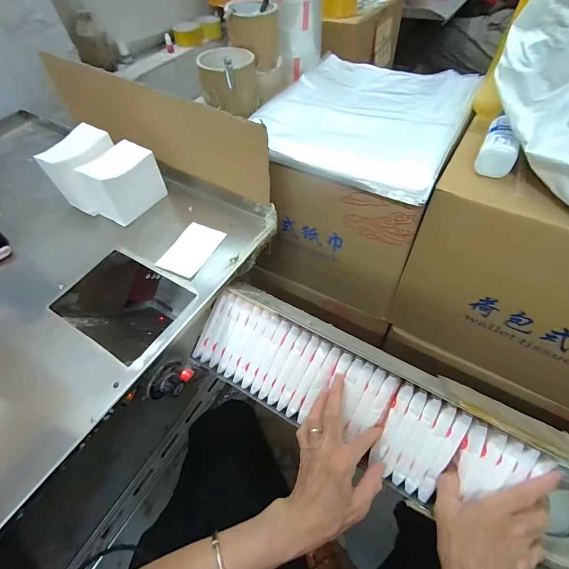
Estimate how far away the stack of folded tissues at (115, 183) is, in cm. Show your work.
Opposite edges: (90, 197), (154, 157)
True size ~ 12.8 cm
Size in the image = sqrt((154 - 90)**2 + (197 - 157)**2) = 75 px
Focal length ~ 320 px
Depth = focal length * true size / size in the image = 320 * 12.8 / 75 = 54.6 cm
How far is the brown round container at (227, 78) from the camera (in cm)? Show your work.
Opposite edges: (234, 47), (234, 115)
True size ~ 12.5 cm
Size in the image = 115 - 47 = 68 px
Depth = focal length * true size / size in the image = 320 * 12.5 / 68 = 58.8 cm
